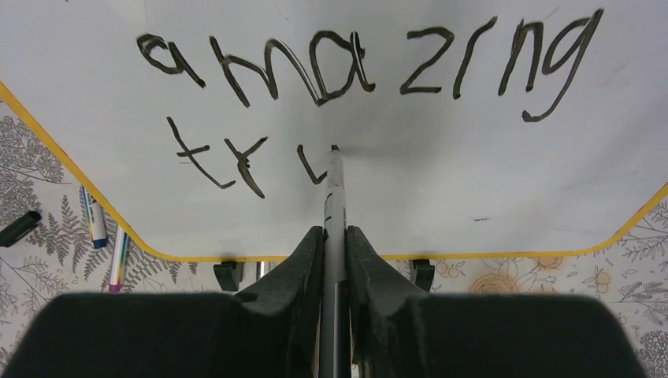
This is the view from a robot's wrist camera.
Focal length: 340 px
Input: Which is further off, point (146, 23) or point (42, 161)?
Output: point (42, 161)
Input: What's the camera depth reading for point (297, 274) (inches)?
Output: 3.6
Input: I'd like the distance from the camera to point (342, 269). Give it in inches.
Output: 4.6
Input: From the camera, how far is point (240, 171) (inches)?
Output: 7.6
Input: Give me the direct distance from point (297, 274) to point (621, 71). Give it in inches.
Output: 6.2
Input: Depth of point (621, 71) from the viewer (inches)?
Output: 5.6
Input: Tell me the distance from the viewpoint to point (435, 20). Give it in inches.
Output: 5.1
